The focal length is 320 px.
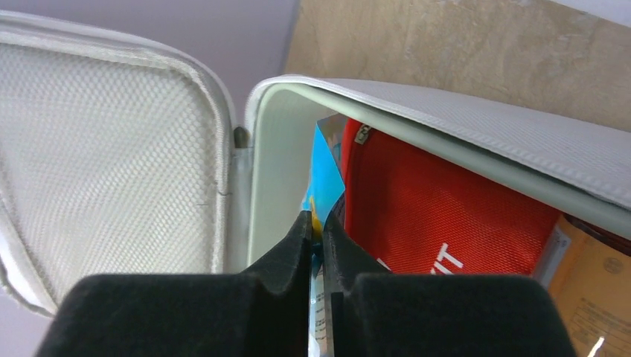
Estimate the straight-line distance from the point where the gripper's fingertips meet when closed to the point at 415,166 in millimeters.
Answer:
56

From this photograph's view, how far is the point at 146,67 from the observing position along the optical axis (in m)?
0.17

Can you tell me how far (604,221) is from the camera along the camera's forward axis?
0.07m

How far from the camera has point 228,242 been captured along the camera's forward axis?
21.1cm

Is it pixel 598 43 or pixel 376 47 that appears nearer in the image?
pixel 598 43

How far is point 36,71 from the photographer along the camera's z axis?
171 mm

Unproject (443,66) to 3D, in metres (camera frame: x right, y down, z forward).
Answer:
(0.066, -0.063, 0.174)

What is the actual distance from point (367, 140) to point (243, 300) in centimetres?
16.2

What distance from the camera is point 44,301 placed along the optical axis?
26.5 centimetres

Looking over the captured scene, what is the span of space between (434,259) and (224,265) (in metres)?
0.14

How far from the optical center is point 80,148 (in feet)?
0.62

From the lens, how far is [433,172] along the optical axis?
153 millimetres

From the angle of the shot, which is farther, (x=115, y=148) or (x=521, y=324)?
(x=115, y=148)

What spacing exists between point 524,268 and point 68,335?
14.0 centimetres

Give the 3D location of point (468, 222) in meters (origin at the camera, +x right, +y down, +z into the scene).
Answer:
(0.064, 0.017, 0.140)

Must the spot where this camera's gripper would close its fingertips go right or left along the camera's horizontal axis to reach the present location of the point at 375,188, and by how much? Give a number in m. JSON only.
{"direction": "right", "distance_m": 0.032}

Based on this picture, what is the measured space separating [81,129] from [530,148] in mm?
218

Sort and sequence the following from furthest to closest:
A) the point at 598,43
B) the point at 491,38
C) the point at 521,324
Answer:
the point at 491,38 → the point at 598,43 → the point at 521,324

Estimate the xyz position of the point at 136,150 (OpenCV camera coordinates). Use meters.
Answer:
(-0.107, -0.019, 0.186)

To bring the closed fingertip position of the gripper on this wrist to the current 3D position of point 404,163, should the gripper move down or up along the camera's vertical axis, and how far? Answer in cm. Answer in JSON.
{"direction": "up", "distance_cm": 2.6}

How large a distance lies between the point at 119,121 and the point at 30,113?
0.05m

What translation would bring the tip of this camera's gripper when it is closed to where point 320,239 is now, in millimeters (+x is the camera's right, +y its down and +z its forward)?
(1, 6, -27)

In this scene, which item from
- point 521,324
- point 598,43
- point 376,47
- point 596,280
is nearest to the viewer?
point 521,324

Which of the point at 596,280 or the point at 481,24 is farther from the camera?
the point at 481,24

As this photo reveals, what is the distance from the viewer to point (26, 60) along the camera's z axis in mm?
169

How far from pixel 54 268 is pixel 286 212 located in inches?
7.39

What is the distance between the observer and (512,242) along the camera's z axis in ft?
0.41
